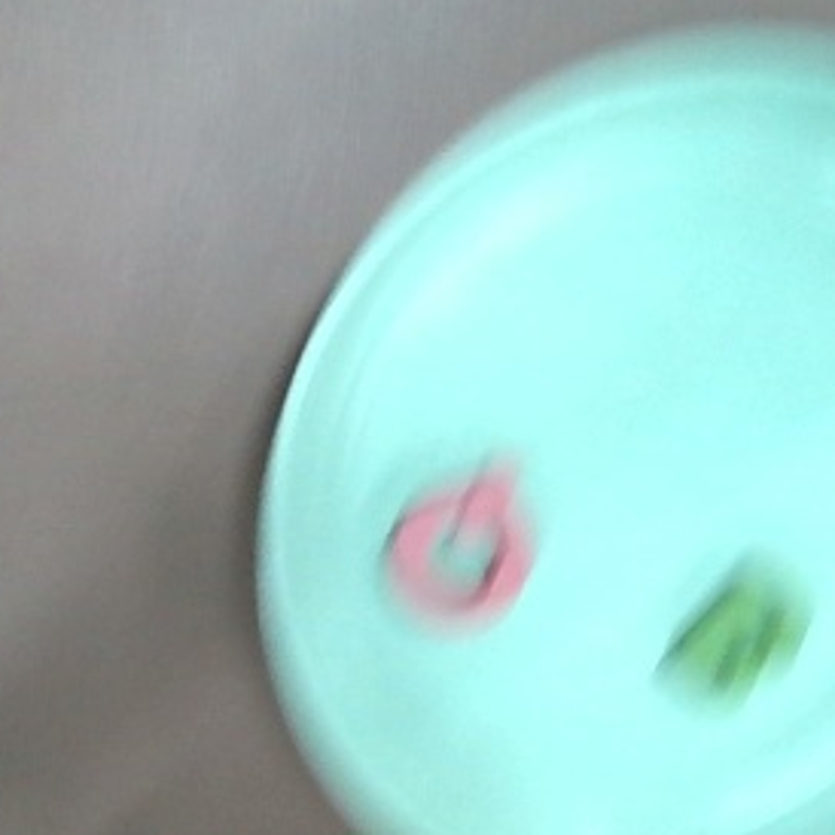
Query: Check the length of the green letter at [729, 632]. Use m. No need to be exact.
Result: 0.03 metres
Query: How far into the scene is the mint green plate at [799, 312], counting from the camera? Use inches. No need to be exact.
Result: 11 inches
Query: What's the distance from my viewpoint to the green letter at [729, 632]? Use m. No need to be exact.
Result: 0.29 metres
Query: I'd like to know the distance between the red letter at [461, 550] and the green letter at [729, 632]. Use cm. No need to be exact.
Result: 7 centimetres
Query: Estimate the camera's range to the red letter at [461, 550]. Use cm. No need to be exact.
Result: 27 centimetres
